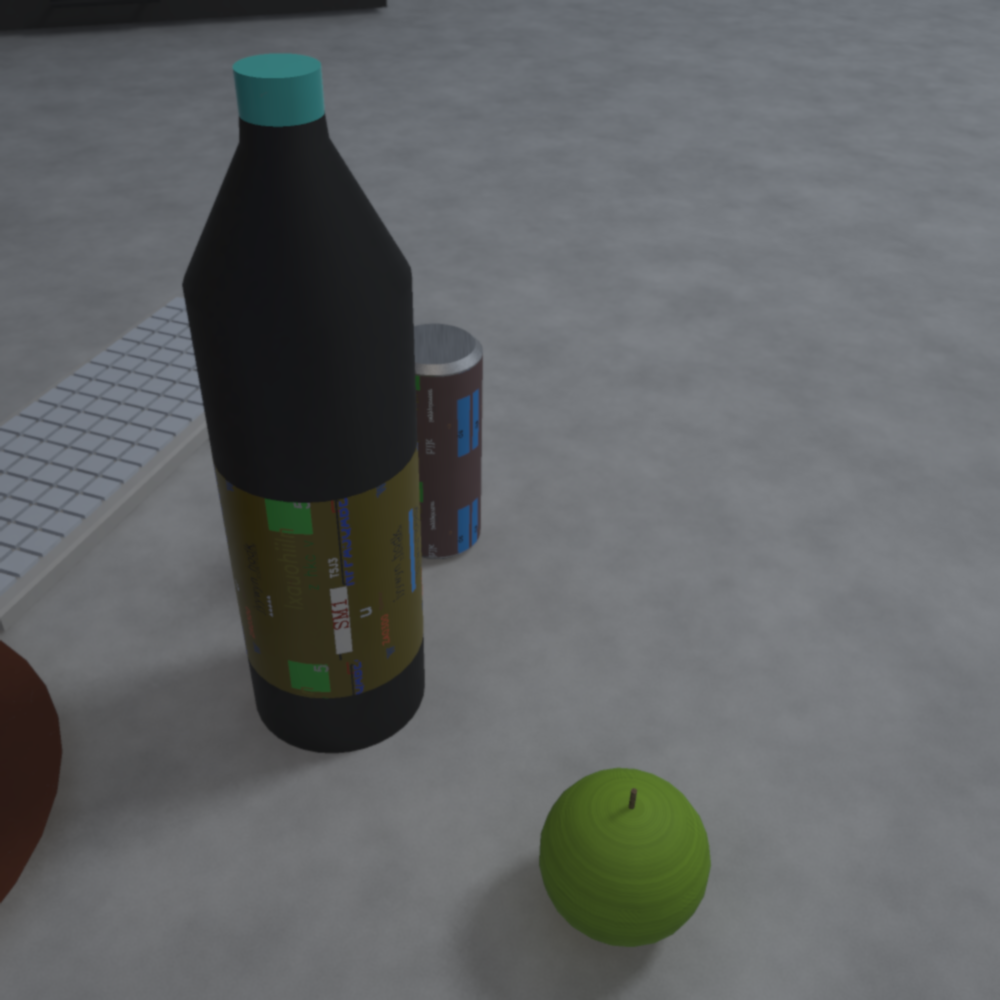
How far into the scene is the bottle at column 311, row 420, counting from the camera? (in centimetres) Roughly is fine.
40 cm

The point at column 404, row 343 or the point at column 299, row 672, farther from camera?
The point at column 299, row 672

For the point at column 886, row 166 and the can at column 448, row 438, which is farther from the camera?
The point at column 886, row 166

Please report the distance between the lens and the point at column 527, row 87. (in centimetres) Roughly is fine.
139 cm

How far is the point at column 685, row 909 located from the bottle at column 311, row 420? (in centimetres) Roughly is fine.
24 cm

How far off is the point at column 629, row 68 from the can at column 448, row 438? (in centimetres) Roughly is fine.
107 cm

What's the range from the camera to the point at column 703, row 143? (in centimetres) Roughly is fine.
123 cm

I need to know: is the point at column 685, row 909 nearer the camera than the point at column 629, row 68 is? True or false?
True

